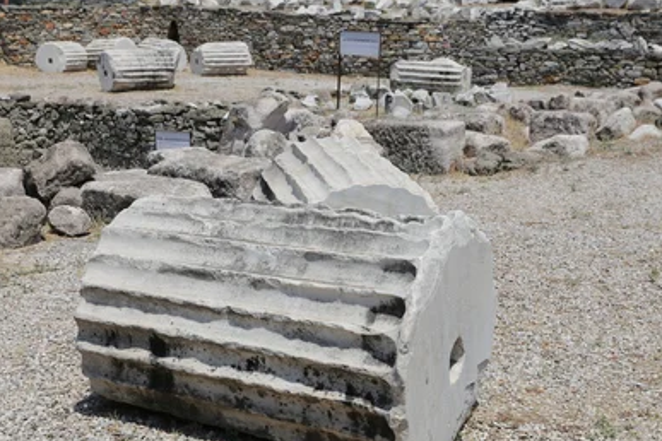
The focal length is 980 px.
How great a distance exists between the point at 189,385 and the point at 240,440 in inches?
14.1

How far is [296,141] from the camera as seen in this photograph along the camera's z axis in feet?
30.9

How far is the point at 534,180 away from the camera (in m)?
11.3

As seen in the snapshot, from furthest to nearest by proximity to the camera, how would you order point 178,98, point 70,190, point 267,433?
point 178,98 > point 70,190 > point 267,433

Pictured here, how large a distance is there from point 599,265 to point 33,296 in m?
4.30

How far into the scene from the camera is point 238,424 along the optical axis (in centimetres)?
465

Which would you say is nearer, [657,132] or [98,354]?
[98,354]

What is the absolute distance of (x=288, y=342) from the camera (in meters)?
4.41

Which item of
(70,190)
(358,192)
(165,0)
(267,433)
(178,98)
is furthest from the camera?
(165,0)

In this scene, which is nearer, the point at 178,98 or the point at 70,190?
the point at 70,190

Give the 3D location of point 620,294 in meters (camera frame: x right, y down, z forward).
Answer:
(2.04, 0.53, 7.02)

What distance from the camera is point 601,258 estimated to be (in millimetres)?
7892

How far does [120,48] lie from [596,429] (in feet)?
49.5

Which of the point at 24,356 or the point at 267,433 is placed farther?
the point at 24,356

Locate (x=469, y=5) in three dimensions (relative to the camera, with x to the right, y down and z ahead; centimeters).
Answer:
(349, -541, 2485)

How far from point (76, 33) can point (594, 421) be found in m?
18.9

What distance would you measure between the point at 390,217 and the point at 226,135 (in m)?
9.11

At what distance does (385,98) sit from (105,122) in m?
4.37

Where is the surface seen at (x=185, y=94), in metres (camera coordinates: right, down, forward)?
(-2.52, -2.18, 16.95)

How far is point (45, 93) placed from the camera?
16.6 m

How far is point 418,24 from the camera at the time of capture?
1994cm

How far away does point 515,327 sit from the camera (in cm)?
639

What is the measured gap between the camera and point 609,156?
41.0 feet
